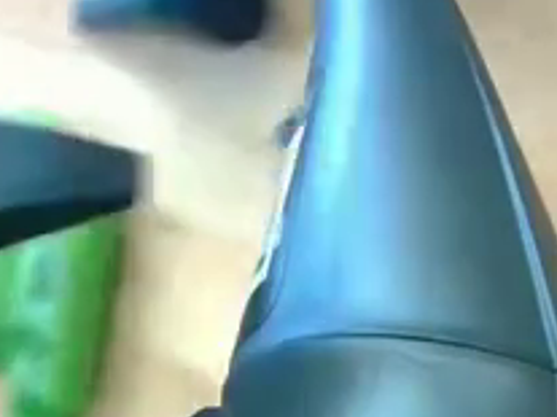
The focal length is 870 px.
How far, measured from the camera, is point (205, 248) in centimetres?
28.6

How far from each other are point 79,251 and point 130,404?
6.0 centimetres

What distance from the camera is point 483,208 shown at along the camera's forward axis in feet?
0.278

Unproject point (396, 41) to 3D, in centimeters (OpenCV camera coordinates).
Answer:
(1.3, -1.8, 9.8)

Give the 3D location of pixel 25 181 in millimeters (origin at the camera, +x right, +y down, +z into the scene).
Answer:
(-46, -5, 167)

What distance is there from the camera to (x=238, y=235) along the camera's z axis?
0.276 m

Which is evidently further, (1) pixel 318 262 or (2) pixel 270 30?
(2) pixel 270 30

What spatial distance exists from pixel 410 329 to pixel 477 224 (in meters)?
0.013

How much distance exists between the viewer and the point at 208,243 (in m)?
0.285

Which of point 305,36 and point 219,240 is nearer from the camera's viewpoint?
point 305,36

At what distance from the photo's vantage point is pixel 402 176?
0.087 meters

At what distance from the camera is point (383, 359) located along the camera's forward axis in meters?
0.076

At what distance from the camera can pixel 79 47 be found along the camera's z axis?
0.333 m

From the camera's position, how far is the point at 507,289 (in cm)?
8.0

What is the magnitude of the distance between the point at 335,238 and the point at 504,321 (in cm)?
1.8

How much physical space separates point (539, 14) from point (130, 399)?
199mm

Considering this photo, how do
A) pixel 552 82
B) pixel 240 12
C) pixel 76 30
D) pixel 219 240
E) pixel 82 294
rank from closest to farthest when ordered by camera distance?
pixel 552 82, pixel 240 12, pixel 219 240, pixel 82 294, pixel 76 30

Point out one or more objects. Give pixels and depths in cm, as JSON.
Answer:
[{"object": "dark grey tube", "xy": [402, 334], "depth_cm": 7.7}]
